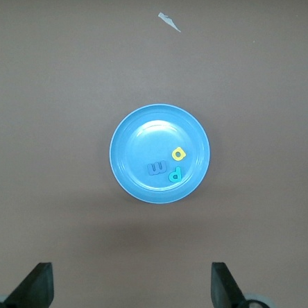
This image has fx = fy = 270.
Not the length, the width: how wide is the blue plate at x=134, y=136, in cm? Just about 19.7 cm.
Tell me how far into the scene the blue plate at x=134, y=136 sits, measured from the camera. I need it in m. I'd estimate 0.541 m.
